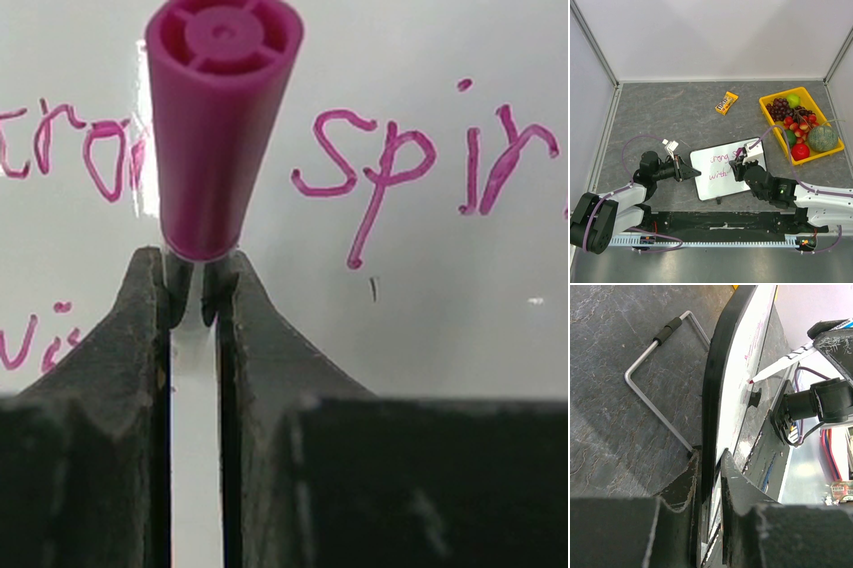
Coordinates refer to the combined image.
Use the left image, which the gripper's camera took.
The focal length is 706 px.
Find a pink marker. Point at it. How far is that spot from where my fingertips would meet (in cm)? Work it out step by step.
Where the fingertips would meet: at (196, 271), depth: about 14.9 cm
Pink marker: at (214, 129), depth: about 6.4 cm
Ahead = object depth - fingertip depth = 6.4 - 14.9 = -8.5 cm
Right of the fingertips: about 0.3 cm
Down from the fingertips: about -2.3 cm
Straight-line distance = sqrt(ahead^2 + right^2 + down^2) = sqrt((-8.5)^2 + 0.3^2 + (-2.3)^2) = 8.8 cm
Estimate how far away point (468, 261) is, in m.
0.17
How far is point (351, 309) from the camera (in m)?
0.19
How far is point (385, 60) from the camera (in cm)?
17.0
